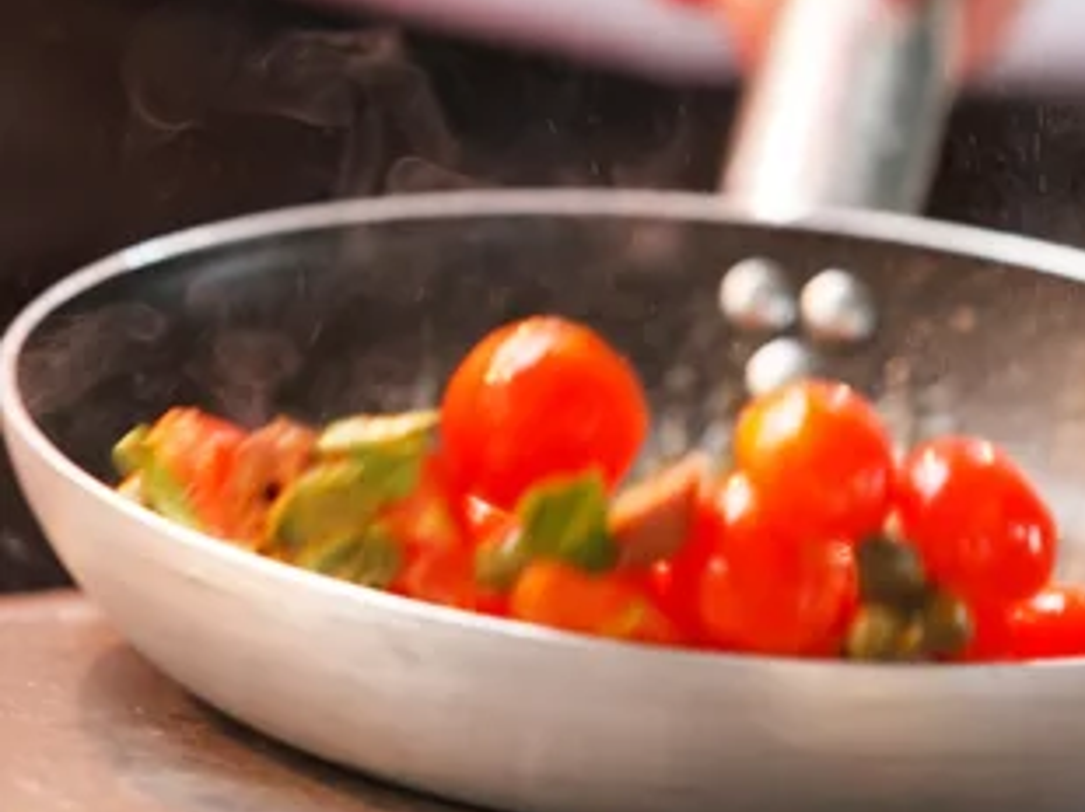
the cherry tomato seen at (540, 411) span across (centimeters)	3
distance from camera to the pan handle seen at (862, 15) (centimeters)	88
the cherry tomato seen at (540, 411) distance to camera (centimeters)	77
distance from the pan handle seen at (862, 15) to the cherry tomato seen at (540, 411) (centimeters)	14
